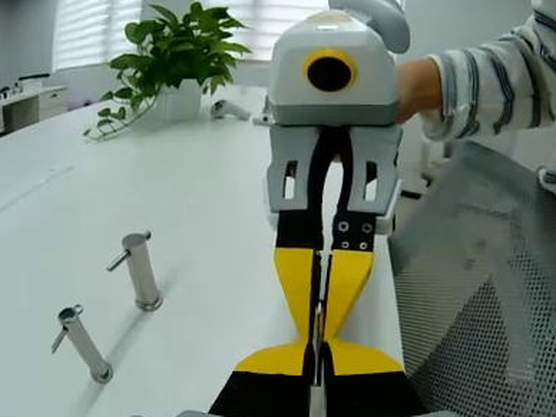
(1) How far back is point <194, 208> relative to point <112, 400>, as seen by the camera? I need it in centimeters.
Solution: 24.1 centimetres.
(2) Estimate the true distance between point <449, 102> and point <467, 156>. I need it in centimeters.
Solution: 9.3 centimetres.
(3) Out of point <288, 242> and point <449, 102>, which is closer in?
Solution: Point <288, 242>.
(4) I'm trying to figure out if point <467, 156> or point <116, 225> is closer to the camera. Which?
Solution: Point <467, 156>.
